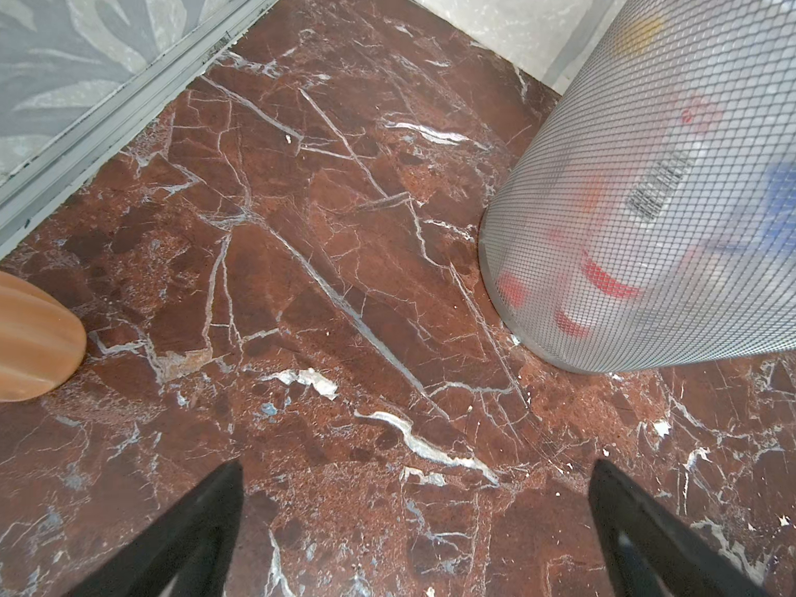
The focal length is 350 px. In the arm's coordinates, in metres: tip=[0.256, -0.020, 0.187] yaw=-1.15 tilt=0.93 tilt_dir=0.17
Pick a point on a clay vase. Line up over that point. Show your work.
Clay vase: at (1, 342)
Spot straight below the gripper: (331, 466)
Error right in the picture ≈ -0.165 m
Error up in the picture ≈ 0.053 m
Picture right, in the arm's axes = (cos(yaw), sin(yaw)) = (cos(-1.15), sin(-1.15)) = (0.408, -0.913)
Picture up, in the arm's axes = (-sin(yaw), cos(yaw)) = (0.913, 0.408)
Move = error right * picture right + error up * picture up = -0.165 * (0.408, -0.913) + 0.053 * (0.913, 0.408) = (-0.019, 0.172) m
Target = tip + move = (0.256, -0.020) + (-0.019, 0.172) = (0.237, 0.152) m
Distance to move = sqrt((-0.019)^2 + 0.172^2) = 0.173 m
Already lined up (within 0.02 m)? 0.173 >= 0.02, so no
